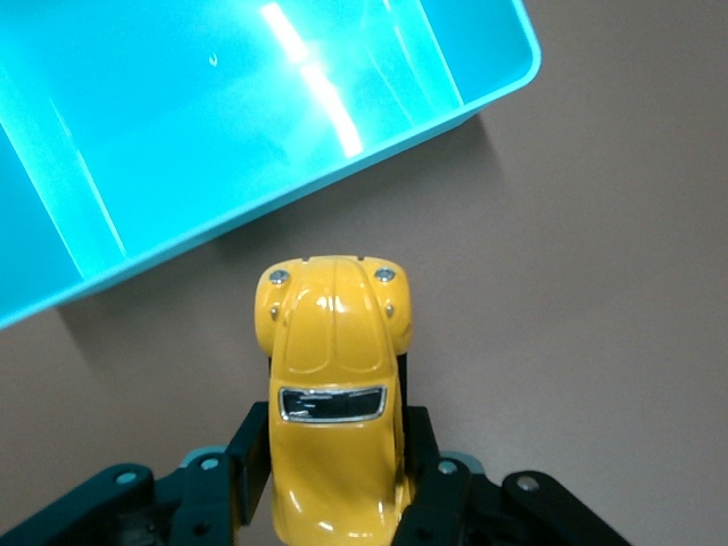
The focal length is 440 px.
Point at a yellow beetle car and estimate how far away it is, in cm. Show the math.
Location: (332, 313)
Edge pixels: (270, 400), (402, 400)
Size in the image = 402 - 270 = 132 px
Physical size ≈ 3.8 cm
Distance = focal length * physical size / size in the image = 440 * 3.8 / 132 = 12.7 cm
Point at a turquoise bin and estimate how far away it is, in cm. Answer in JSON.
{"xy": [163, 122], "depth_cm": 30.9}
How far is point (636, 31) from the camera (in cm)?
31.2
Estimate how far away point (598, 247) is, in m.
0.325
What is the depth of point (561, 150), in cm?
31.8
